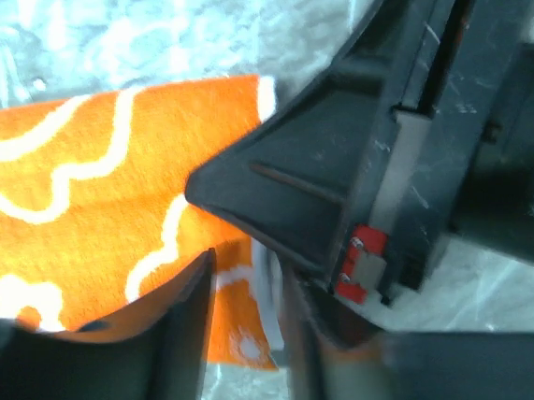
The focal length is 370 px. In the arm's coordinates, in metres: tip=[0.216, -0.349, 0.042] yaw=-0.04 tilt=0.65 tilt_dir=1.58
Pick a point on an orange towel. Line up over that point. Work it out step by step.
Orange towel: pixel (79, 219)
Where the gripper would land: (250, 249)
Gap right in the picture ≈ -0.078 m
Gap up in the picture ≈ 0.012 m
Picture right, in the arm's axes = (cos(yaw), sin(yaw)) = (cos(-0.04), sin(-0.04)) = (0.999, -0.040)
Picture up, in the arm's axes = (-sin(yaw), cos(yaw)) = (0.040, 0.999)
Move = gap right × picture right + gap up × picture up = -0.078 × (0.999, -0.040) + 0.012 × (0.040, 0.999) = (-0.077, 0.015) m
Target = tip + move = (0.216, -0.349) + (-0.077, 0.015) = (0.139, -0.334) m
Distance to move = √((-0.077)² + 0.015²) = 0.078 m
Lined up before the move (within 0.02 m)? 0.078 ≥ 0.02, so no
